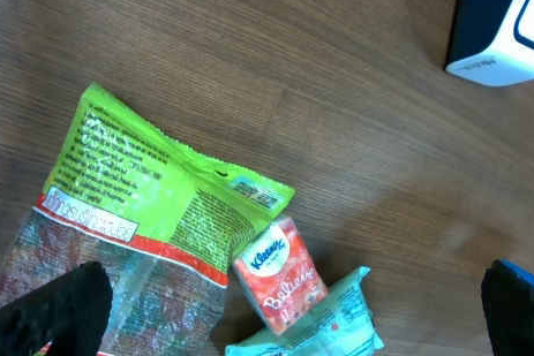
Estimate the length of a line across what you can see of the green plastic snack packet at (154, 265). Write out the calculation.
Real size ≈ 11.8 cm
Edge pixels: (36, 205), (224, 301)
Size in pixels = sqrt((224 - 36)^2 + (301 - 205)^2) = 211 px
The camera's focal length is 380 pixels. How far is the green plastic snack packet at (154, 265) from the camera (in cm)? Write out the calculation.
Depth = focal length * real size / size in pixels = 380 * 11.8 / 211 = 21.3 cm
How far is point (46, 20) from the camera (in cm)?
21.0
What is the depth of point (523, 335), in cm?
8.1
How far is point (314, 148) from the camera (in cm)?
30.2
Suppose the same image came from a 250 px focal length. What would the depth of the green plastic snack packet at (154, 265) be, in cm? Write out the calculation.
Depth = focal length * real size / size in pixels = 250 * 11.8 / 211 = 14.0 cm
